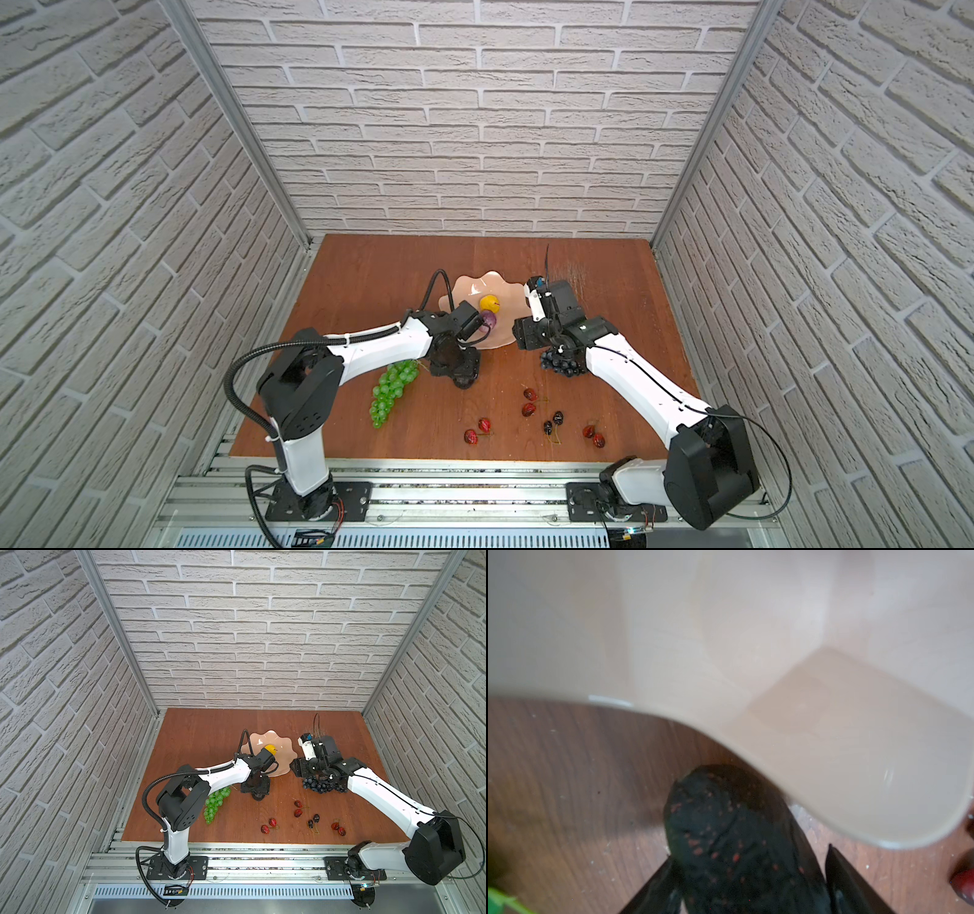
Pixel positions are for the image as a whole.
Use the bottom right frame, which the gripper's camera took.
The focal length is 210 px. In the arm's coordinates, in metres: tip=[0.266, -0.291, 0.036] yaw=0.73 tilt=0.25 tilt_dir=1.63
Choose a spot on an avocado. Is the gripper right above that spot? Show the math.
Avocado: at (721, 810)
Spot straight below the gripper: (747, 823)
Offset right in the picture ≈ -0.013 m
Offset up in the picture ≈ 0.035 m
Picture right, in the arm's axes = (cos(yaw), sin(yaw)) = (cos(0.73), sin(0.73)) = (0.745, 0.667)
Picture up, in the arm's axes = (-sin(yaw), cos(yaw)) = (-0.667, 0.745)
Move = offset right · picture right + offset up · picture up = -0.013 · (0.745, 0.667) + 0.035 · (-0.667, 0.745) = (-0.033, 0.017) m
New position = tip + move = (0.266, -0.291) + (-0.033, 0.017) = (0.233, -0.274) m
Length of the move = √((-0.033)² + 0.017²) = 0.037 m
Lined up (within 0.02 m)? 0.037 ≥ 0.02, so no
